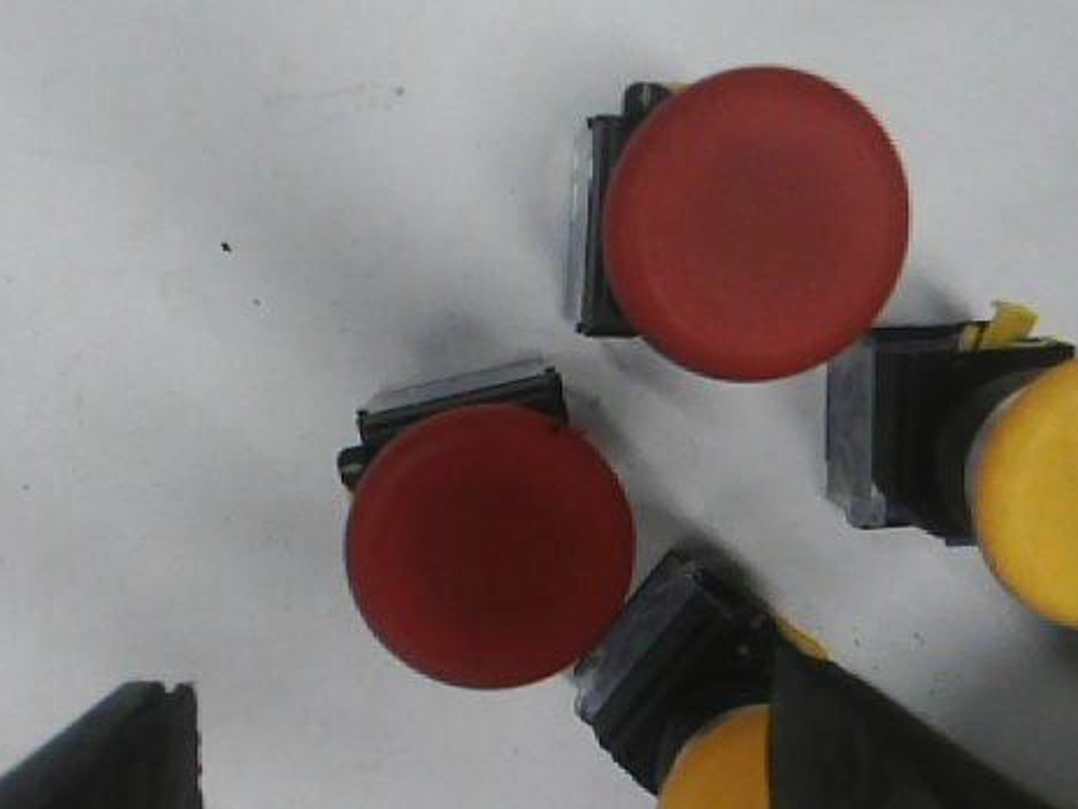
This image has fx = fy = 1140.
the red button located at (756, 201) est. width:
0.037 m
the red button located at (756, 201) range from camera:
0.140 m
